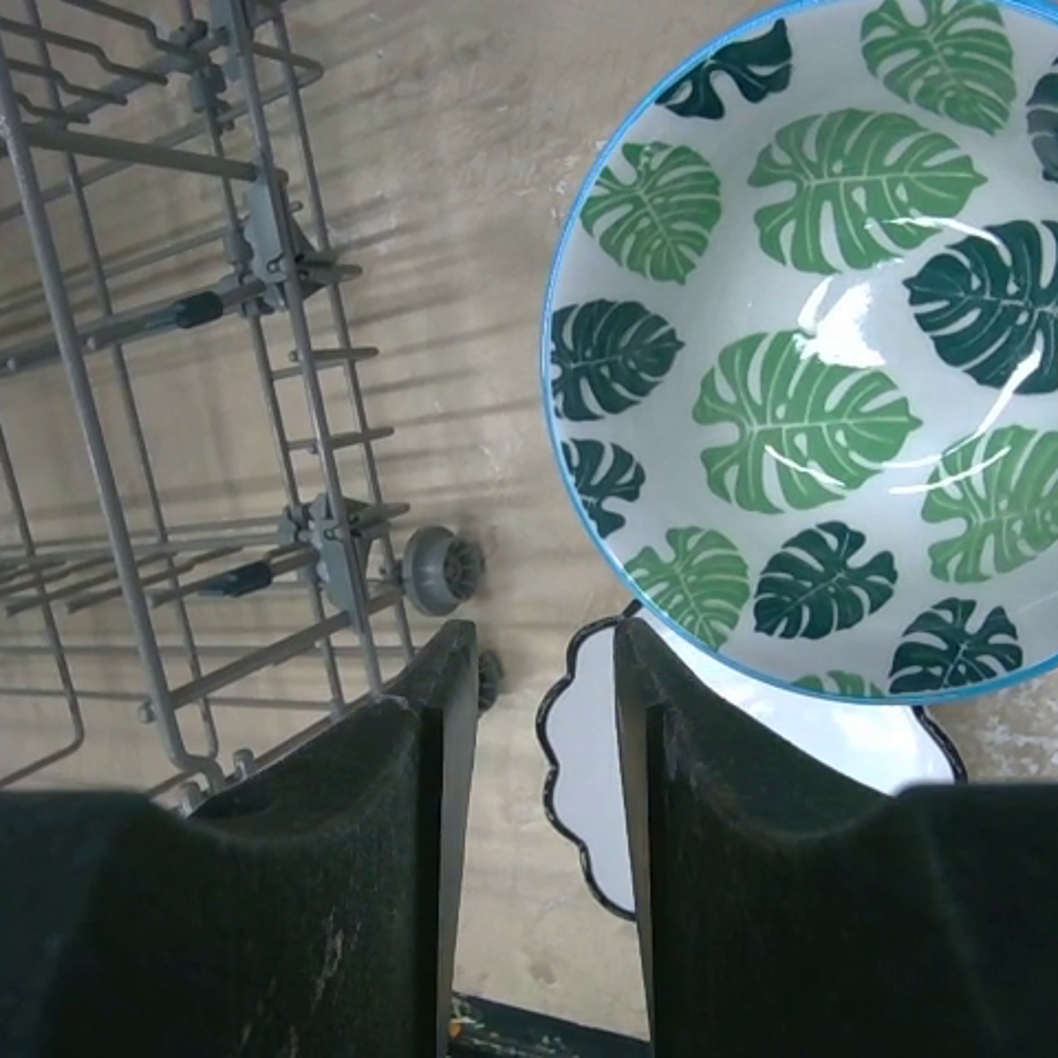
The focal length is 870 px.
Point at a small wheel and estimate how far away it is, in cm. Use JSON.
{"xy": [430, 569], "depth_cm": 33.4}
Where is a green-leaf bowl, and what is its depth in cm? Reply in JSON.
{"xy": [889, 353], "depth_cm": 18.7}
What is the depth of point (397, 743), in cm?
9.0
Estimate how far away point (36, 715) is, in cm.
54.8
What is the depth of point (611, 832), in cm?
30.7
